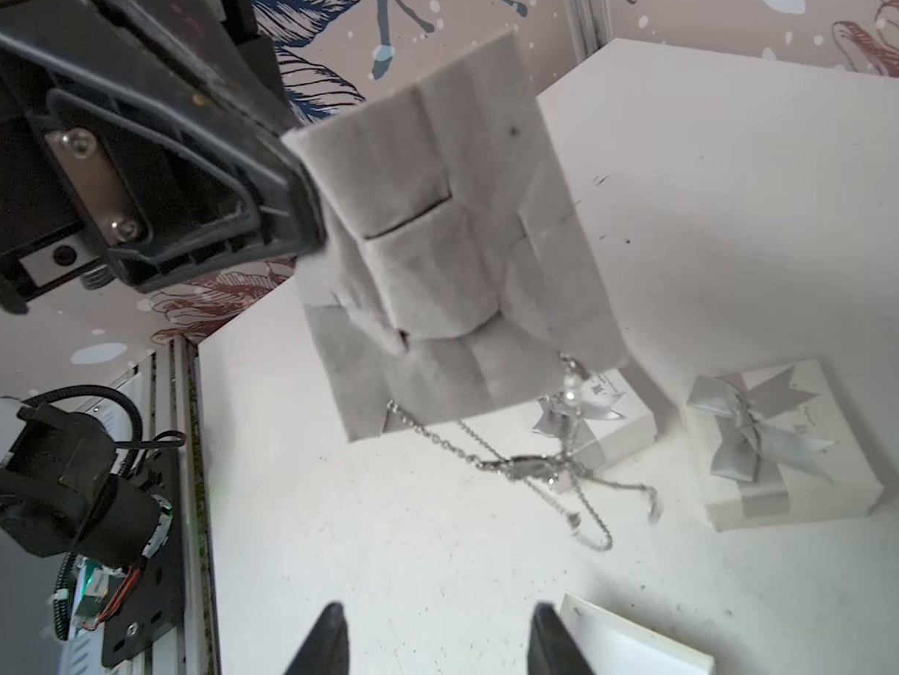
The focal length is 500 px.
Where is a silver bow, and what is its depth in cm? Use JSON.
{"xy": [780, 445], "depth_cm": 25.4}
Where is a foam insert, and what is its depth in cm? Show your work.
Position in the image: (445, 253)
Opposite edges: (384, 97), (493, 411)
Span in pixels = sqrt((493 - 384)^2 + (411 - 97)^2) = 332 px
Actual span: about 6.4 cm
Depth = focal length * actual span / span in pixels = 500 * 6.4 / 332 = 9.6 cm
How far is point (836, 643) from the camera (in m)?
0.229
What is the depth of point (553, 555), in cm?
30.7
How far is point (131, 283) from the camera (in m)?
0.139
